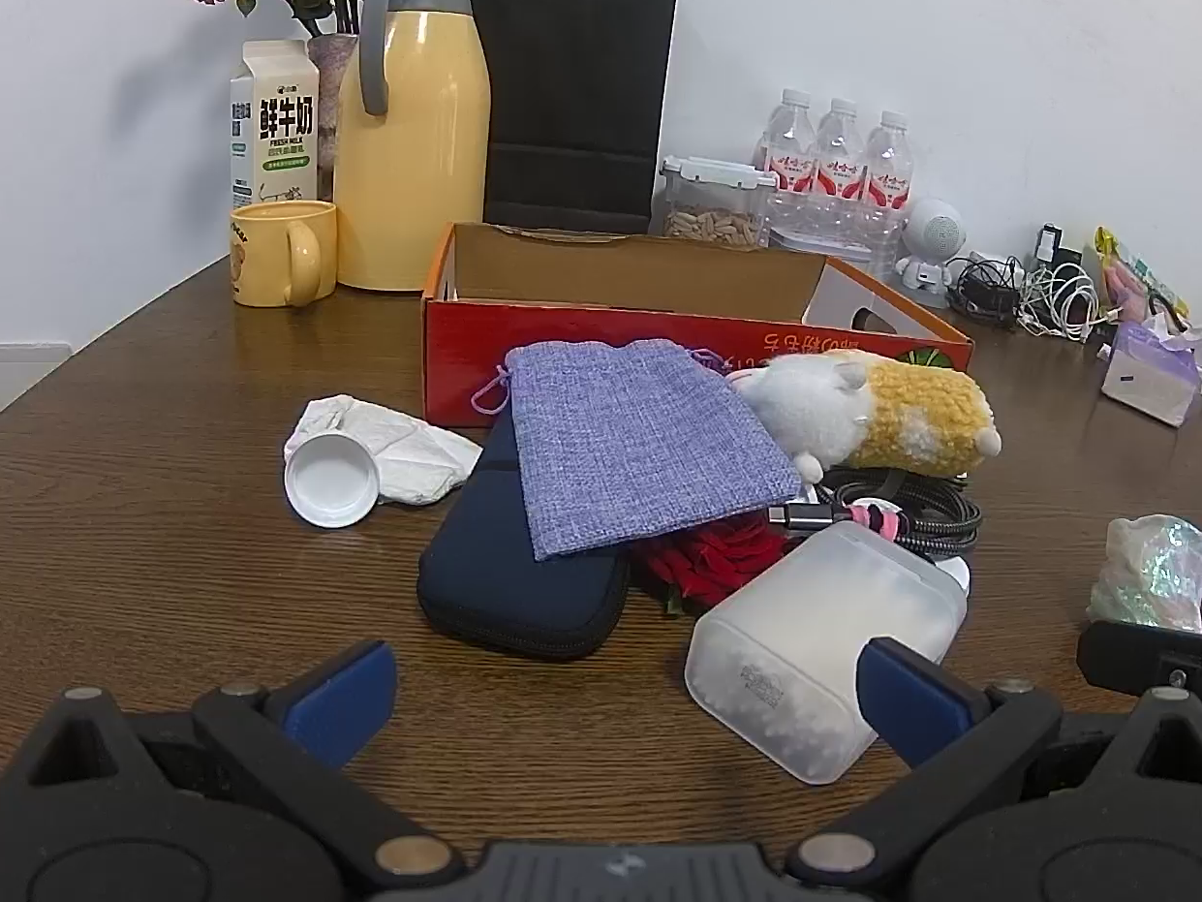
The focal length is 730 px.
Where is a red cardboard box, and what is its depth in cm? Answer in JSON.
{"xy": [495, 310], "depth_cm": 34.8}
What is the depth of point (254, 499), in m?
0.30
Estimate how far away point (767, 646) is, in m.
0.21
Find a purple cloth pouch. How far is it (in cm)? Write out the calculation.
Position in the image: (634, 442)
Endpoints: (519, 455), (749, 407)
Apparent size = √((749 − 519)² + (455 − 407)²) = 235 px
True size ≈ 9.5 cm
Distance = focal length × true size / apparent size = 730 × 9.5 / 235 = 29.5 cm
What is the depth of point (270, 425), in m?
0.36
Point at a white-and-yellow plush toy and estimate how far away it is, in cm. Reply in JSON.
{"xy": [845, 407], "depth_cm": 29.5}
